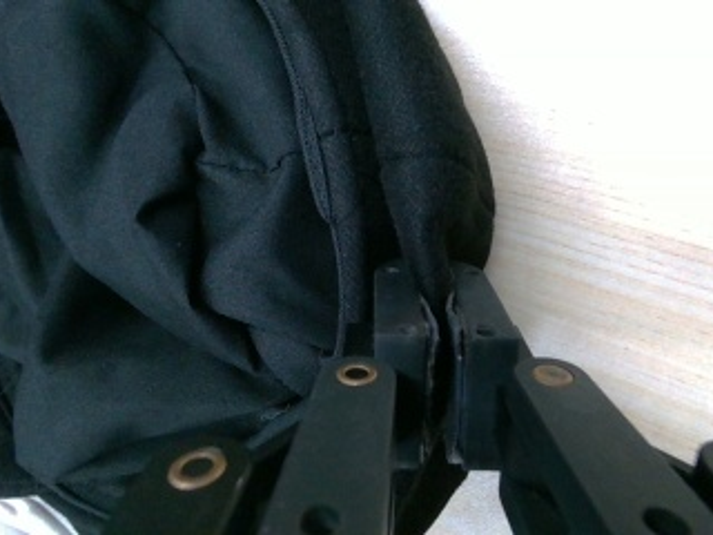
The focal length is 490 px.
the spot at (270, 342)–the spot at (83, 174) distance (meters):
0.066
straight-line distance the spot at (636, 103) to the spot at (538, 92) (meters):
0.024
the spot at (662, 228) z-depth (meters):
0.113
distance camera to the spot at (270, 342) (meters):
0.119
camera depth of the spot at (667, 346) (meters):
0.115
